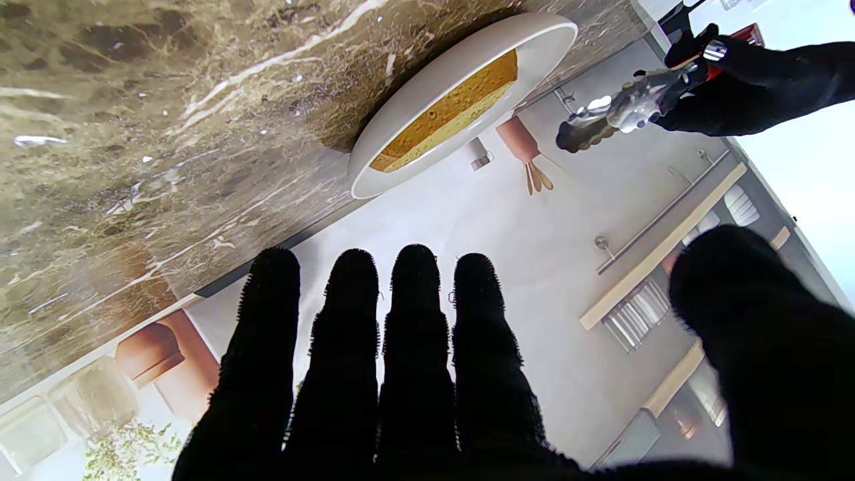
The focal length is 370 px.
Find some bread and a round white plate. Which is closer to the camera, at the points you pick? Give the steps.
Bread: pixel (464, 104), depth ≈ 31.2 cm
Round white plate: pixel (452, 65), depth ≈ 24.8 cm
Compare the depths: 24.8 < 31.2
Closer: round white plate
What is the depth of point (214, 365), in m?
0.572
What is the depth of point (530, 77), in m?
0.385
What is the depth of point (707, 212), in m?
0.881
